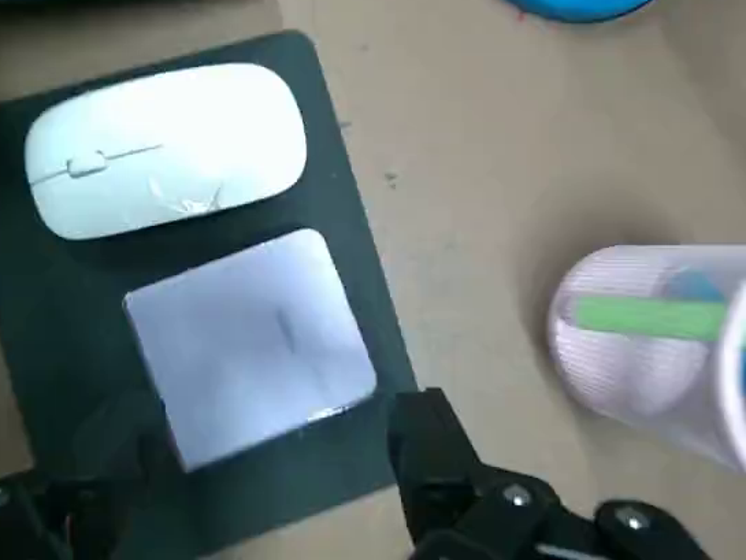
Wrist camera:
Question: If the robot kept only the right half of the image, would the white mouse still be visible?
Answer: no

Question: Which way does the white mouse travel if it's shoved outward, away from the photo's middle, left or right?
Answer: left

